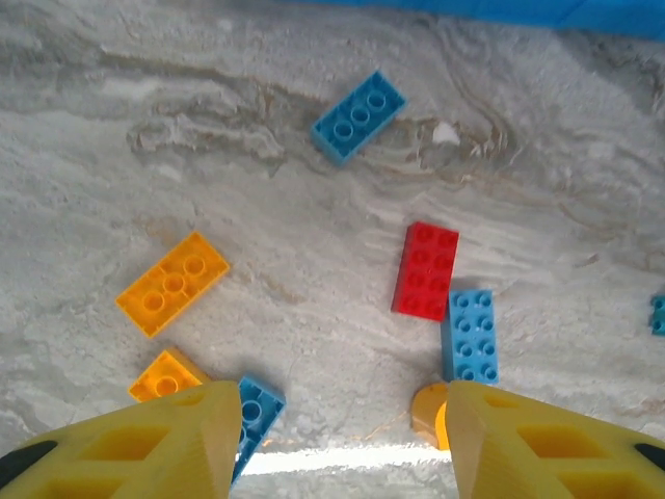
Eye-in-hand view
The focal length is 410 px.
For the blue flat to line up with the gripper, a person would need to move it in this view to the right.
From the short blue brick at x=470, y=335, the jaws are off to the left as seen in the photo.
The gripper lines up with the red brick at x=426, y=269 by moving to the right.
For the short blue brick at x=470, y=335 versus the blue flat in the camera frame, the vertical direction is up.
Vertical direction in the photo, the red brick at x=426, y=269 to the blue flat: down.
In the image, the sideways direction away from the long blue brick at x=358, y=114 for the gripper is left.
